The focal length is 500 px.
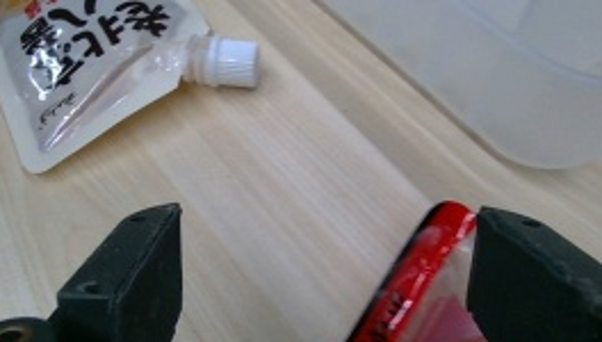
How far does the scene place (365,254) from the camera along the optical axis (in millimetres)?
157

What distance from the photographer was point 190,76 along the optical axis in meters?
0.189

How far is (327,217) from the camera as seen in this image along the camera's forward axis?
16.5 centimetres

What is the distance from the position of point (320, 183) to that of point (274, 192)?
16 mm

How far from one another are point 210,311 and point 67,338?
0.279 ft

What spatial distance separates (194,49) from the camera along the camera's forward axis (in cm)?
18.8

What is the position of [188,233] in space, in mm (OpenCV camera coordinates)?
(-38, 21, 162)

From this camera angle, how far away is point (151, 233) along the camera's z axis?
0.277 ft

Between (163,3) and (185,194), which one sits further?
(163,3)

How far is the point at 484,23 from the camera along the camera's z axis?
0.461 ft

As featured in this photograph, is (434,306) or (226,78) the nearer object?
(434,306)

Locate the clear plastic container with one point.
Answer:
[523,53]

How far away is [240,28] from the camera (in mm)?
221

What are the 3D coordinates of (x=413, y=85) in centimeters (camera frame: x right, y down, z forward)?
(4.4, -3.3, 19.8)

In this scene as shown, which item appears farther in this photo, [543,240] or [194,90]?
[194,90]

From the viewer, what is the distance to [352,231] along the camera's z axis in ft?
0.530

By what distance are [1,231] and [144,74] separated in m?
0.075

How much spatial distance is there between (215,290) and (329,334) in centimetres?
3.7
